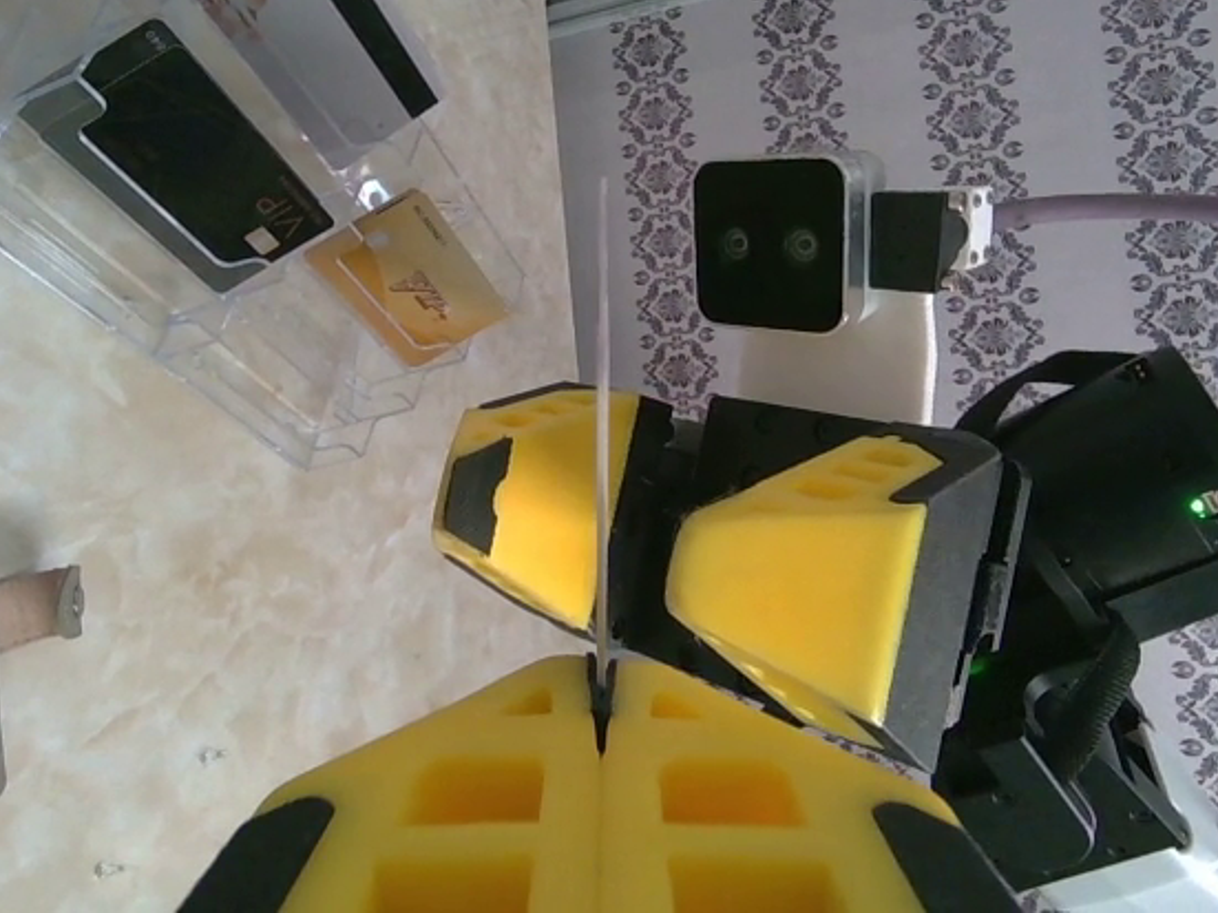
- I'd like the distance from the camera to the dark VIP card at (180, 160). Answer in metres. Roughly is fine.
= 0.29
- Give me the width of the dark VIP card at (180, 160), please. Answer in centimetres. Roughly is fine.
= 5
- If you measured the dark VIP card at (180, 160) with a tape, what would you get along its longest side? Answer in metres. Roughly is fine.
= 0.09
